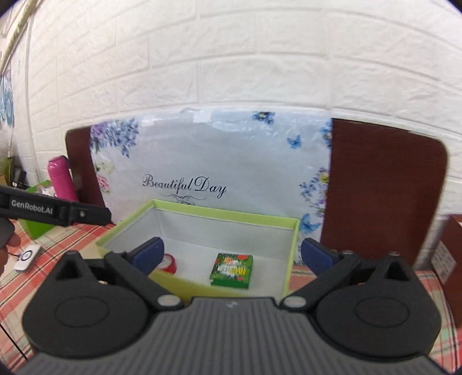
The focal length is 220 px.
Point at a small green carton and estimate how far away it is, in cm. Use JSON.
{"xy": [232, 270], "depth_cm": 31.3}
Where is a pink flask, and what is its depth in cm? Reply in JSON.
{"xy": [62, 180], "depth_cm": 43.7}
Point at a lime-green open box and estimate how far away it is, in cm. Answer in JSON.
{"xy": [225, 215], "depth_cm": 34.9}
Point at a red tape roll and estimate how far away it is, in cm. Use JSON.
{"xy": [169, 264], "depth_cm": 33.1}
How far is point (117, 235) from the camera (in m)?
0.311
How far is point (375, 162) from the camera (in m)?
0.245
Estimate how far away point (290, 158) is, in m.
0.285
